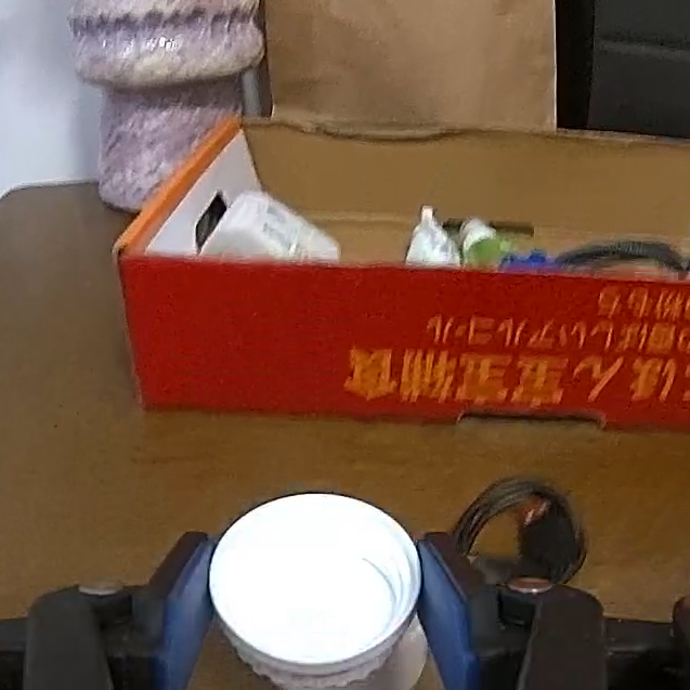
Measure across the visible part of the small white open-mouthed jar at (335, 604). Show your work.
Physical span: about 3.5 cm
Endpoints: (216, 615), (418, 597)
Span in the image = sqrt((418 - 216)^2 + (615 - 597)^2) = 203 px
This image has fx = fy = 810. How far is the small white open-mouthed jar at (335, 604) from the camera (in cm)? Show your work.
Distance = focal length * physical span / span in the image = 810 * 3.5 / 203 = 14.0 cm
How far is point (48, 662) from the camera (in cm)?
8.1
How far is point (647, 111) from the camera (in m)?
0.501
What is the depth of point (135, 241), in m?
0.316
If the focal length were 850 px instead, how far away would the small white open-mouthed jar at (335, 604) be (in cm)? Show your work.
Distance = focal length * physical span / span in the image = 850 * 3.5 / 203 = 14.7 cm
